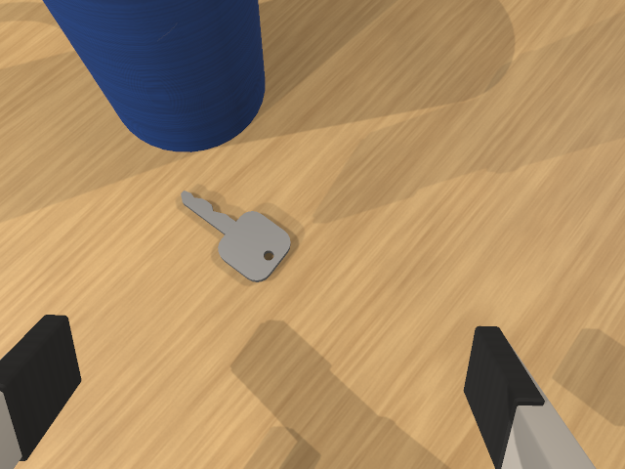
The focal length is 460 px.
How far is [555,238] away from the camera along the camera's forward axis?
190mm

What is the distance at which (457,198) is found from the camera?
0.19 meters

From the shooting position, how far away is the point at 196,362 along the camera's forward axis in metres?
0.17

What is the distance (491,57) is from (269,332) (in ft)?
0.53

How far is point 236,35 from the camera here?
0.489 ft

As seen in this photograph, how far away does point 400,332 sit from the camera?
0.18m

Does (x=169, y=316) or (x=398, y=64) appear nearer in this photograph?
(x=169, y=316)

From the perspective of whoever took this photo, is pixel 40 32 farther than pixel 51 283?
Yes

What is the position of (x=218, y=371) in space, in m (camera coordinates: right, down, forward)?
(-0.034, 0.050, 0.169)

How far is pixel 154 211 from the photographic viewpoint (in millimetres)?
186

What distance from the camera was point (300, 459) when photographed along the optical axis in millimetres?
162

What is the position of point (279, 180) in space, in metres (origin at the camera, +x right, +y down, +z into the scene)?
(-0.014, -0.023, 0.193)

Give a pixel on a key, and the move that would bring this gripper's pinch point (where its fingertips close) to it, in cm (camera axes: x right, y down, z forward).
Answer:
(244, 239), offset (-1.6, -2.9, 6.1)

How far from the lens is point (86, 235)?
0.597 ft

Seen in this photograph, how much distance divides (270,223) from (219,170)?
1.30 inches

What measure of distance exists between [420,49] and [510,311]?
0.406 feet

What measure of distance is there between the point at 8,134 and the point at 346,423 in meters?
0.18

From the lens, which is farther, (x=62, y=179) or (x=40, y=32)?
(x=40, y=32)
